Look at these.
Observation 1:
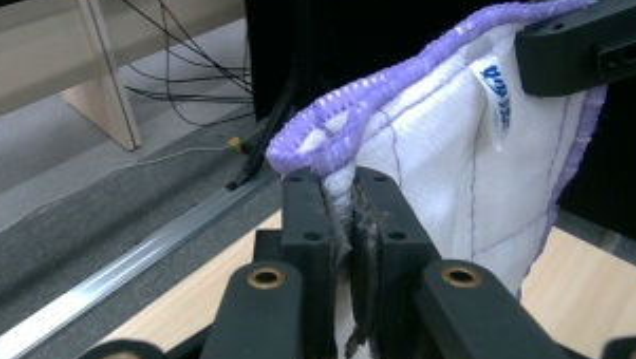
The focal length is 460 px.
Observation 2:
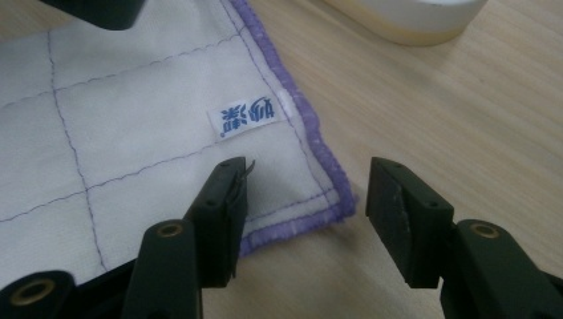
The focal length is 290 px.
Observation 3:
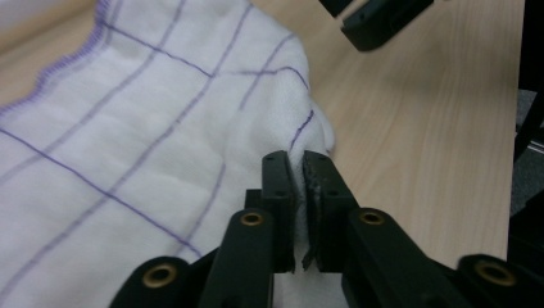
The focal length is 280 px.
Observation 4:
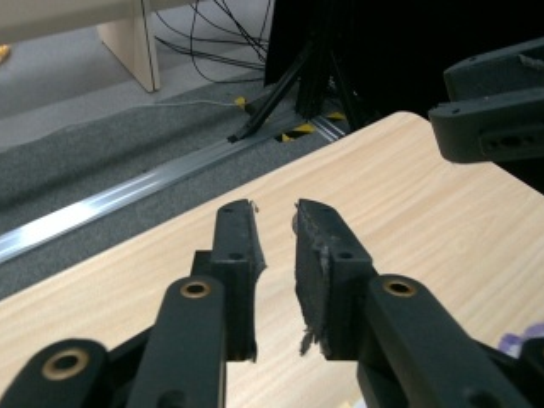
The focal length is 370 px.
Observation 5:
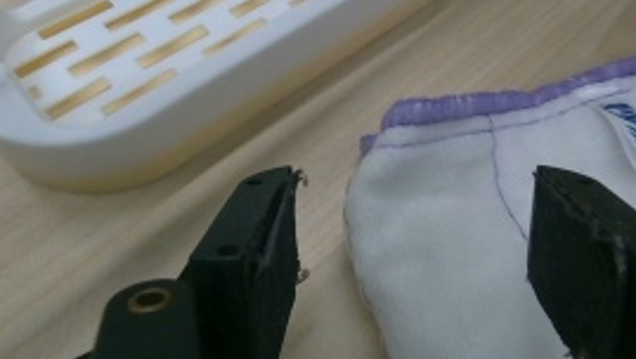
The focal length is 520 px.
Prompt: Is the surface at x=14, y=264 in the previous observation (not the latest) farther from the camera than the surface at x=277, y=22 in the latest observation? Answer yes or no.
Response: Yes.

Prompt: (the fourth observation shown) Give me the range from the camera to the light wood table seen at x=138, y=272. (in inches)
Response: 12 in.

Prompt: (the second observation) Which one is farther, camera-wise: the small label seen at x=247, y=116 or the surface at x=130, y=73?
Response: The surface at x=130, y=73.

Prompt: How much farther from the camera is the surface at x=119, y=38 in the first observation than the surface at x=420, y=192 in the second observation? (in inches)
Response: 54 in.

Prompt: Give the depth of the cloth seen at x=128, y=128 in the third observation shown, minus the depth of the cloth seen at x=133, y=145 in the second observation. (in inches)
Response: 1 in.

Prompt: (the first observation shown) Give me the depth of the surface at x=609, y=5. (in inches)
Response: 6 in.

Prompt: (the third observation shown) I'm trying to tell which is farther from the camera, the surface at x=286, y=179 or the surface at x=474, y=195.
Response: The surface at x=474, y=195.

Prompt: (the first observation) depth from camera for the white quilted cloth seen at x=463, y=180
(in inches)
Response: 6 in.

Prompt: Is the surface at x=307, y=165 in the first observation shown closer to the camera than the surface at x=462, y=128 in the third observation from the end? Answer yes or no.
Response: Yes.

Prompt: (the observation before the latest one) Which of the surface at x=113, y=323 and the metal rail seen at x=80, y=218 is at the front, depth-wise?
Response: The surface at x=113, y=323.

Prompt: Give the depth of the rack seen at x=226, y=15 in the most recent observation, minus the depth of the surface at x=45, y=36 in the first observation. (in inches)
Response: -44 in.

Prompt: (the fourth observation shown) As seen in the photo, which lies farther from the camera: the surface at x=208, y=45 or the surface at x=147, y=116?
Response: The surface at x=208, y=45.

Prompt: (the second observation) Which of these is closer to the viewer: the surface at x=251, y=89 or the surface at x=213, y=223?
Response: The surface at x=213, y=223.

